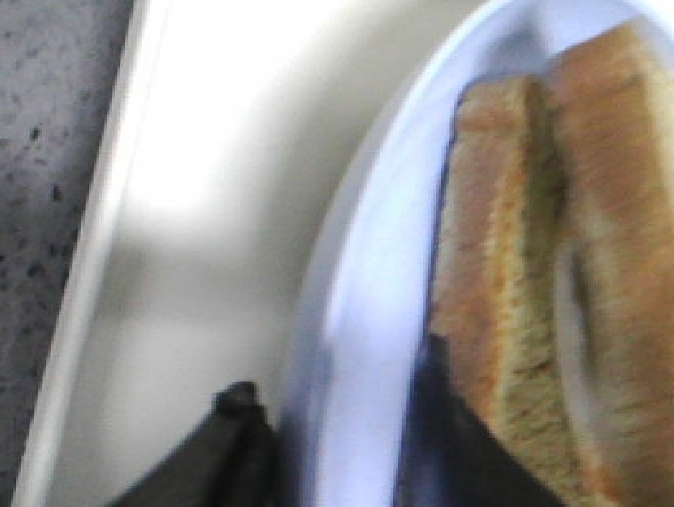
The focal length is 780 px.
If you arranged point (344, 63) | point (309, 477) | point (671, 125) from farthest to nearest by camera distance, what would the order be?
point (344, 63)
point (671, 125)
point (309, 477)

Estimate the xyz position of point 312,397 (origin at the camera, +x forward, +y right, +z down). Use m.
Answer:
(0.134, -0.004, 0.025)

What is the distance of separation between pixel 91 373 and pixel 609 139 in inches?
4.10

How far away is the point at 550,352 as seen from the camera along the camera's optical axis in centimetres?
16.2

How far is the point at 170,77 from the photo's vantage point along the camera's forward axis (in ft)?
0.489

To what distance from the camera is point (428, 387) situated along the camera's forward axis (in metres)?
0.119

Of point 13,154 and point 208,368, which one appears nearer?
point 13,154

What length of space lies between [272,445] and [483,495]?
0.139ft

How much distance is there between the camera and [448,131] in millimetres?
179

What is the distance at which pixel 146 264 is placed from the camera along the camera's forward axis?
0.146 metres

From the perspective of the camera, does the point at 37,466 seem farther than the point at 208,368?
No

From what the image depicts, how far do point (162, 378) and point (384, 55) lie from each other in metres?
0.091

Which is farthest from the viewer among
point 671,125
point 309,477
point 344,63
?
point 344,63

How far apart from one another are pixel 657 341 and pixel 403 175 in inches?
2.48

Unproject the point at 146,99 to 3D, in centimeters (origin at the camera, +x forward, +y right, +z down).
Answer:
(14.6, -3.5, -2.8)

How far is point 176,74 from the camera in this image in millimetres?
150

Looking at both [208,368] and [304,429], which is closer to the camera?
[304,429]

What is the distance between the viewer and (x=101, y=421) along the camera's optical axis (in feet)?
0.461

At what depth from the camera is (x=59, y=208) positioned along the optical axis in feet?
0.450

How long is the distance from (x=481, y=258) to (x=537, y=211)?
0.016 meters

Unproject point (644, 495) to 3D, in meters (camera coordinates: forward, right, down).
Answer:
(0.141, 0.056, 0.044)

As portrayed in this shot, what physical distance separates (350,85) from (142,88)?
2.06 inches

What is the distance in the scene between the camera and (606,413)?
0.147 metres
